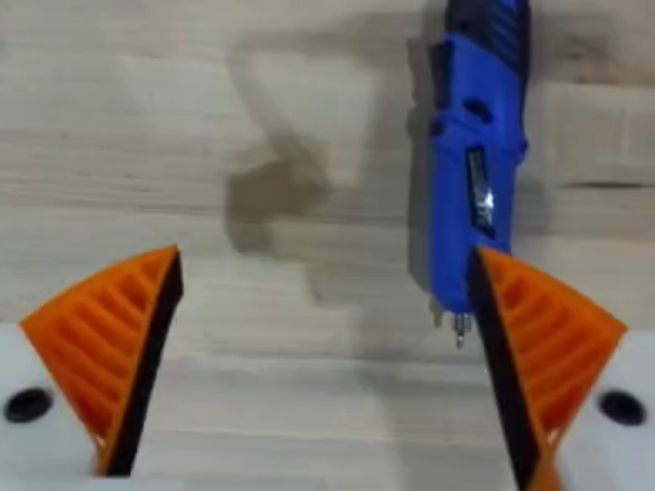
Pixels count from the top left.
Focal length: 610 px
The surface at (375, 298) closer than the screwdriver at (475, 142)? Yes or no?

No

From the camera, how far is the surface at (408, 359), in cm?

39.9 cm

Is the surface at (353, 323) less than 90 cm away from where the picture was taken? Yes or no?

Yes

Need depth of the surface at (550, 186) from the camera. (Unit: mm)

381 mm

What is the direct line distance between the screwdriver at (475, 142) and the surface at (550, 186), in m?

0.078 m

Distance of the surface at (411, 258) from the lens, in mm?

386 mm

